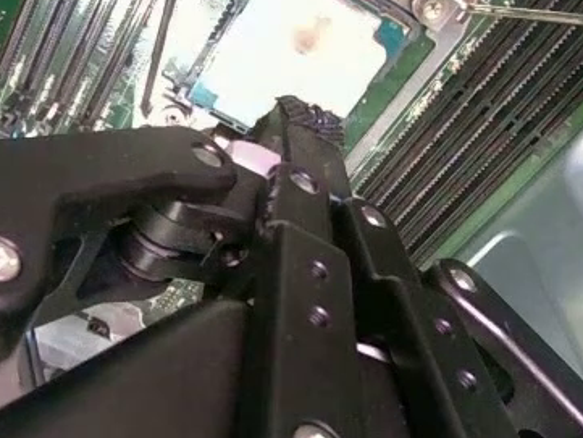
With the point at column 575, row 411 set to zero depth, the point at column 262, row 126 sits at 0.057m.
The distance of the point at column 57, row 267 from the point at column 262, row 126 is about 0.077m.
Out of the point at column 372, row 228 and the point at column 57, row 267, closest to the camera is the point at column 57, row 267.
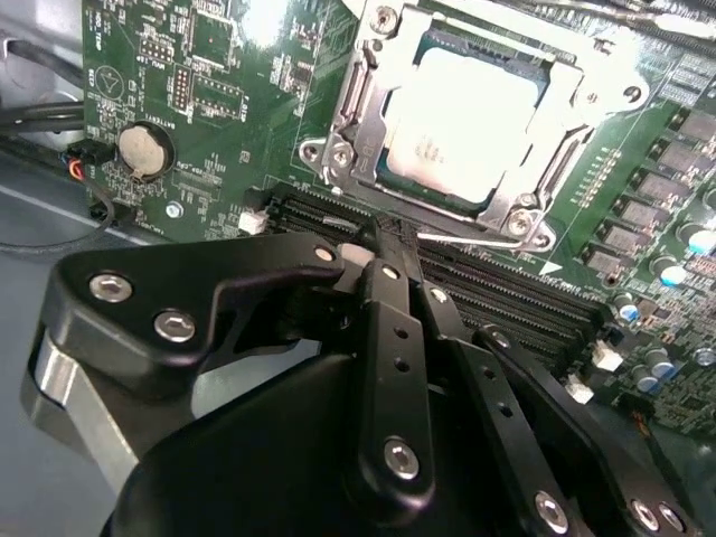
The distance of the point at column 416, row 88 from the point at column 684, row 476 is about 0.184m.
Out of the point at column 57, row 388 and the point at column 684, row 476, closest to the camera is the point at column 57, row 388.
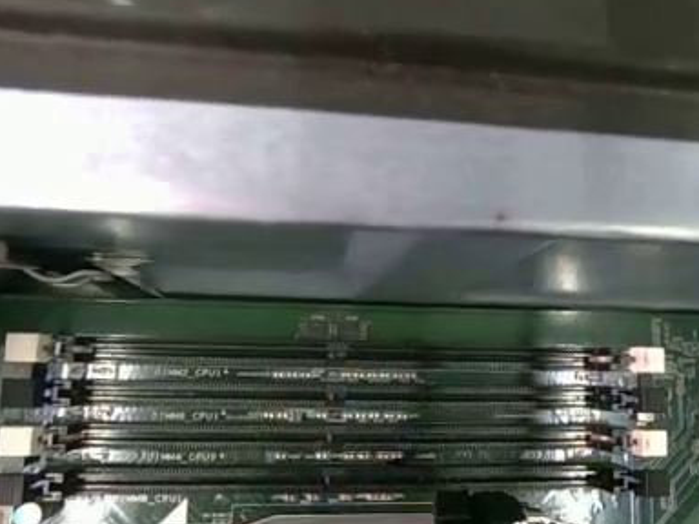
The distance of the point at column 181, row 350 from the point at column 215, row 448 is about 0.026m.
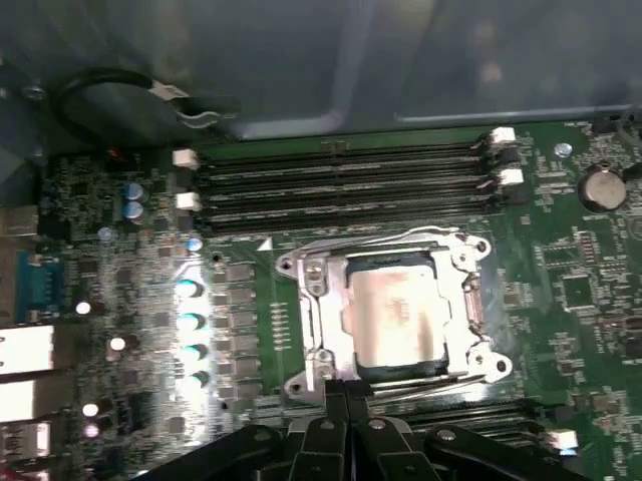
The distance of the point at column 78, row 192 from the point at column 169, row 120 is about 0.059m.
